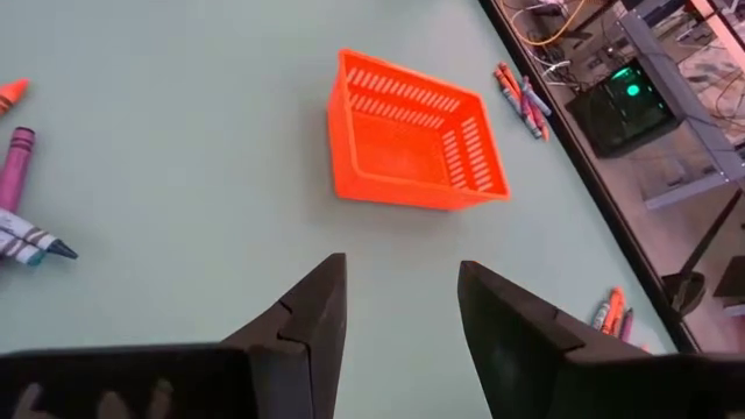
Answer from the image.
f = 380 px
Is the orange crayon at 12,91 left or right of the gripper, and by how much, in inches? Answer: Probably 8.4 in to the left.
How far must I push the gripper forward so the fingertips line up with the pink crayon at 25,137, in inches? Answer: Close to 4.2 in.
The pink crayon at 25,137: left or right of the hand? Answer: Left, that's it.
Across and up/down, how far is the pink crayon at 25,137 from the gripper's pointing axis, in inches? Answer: The gripper should go 7.9 in to the left and 0.9 in up.
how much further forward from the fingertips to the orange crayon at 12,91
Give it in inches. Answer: 4.8 in.
